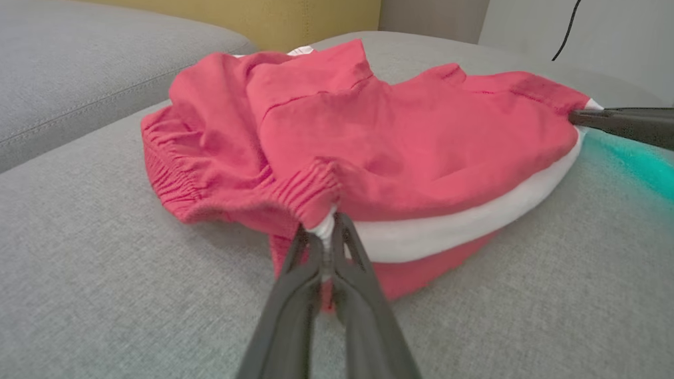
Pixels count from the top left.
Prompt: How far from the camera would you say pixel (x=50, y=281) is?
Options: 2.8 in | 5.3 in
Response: 5.3 in

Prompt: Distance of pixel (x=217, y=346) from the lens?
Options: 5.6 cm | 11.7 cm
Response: 11.7 cm

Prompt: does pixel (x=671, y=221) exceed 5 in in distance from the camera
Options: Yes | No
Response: Yes

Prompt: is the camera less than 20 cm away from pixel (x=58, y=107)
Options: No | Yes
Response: No

